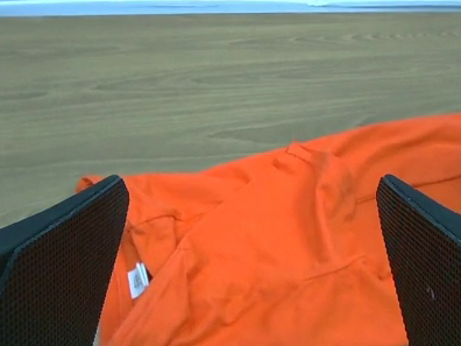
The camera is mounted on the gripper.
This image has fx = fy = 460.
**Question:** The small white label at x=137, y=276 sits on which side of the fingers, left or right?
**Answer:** Easy: left.

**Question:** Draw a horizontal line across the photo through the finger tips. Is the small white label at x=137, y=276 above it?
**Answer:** No.

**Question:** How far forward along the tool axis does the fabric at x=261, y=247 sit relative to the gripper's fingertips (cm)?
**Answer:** The fabric at x=261, y=247 is 11.1 cm ahead.

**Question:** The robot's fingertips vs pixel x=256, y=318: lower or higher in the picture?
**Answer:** In the picture, the robot's fingertips appear higher than pixel x=256, y=318.

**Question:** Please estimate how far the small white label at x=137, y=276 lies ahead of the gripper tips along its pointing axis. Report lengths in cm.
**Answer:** Approximately 7.3 cm.

